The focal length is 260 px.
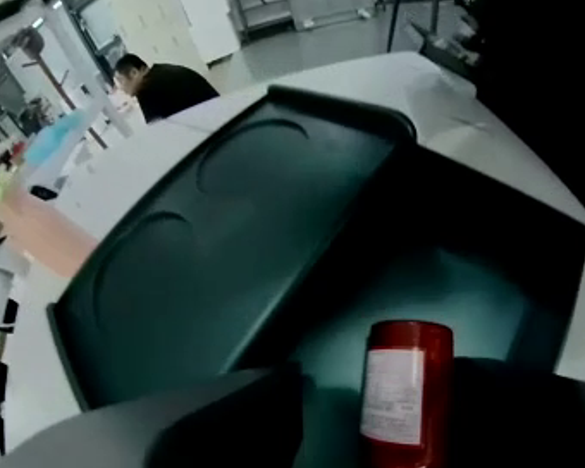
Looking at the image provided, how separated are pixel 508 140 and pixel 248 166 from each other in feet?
1.056

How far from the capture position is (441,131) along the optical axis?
0.287 meters

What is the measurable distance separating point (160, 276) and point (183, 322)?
39 millimetres

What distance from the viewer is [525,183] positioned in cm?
21.3

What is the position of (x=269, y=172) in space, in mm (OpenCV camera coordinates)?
(-17, -42, 186)

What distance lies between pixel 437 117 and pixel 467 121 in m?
0.043

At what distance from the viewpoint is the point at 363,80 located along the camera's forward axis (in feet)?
1.291

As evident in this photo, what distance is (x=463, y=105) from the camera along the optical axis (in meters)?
0.305

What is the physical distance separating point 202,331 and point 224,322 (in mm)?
14

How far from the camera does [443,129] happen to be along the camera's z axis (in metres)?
0.288

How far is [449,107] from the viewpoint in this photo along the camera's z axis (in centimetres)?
30.9

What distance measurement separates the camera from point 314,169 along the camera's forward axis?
0.175 meters

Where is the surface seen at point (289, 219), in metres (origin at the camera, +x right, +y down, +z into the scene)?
(-0.002, -0.009, 0.158)

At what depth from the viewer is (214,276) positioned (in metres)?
0.154

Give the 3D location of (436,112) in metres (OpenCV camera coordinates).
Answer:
(0.193, -0.178, 0.308)

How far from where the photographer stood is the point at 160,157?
15.32 inches

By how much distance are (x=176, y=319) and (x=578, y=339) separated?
0.926ft
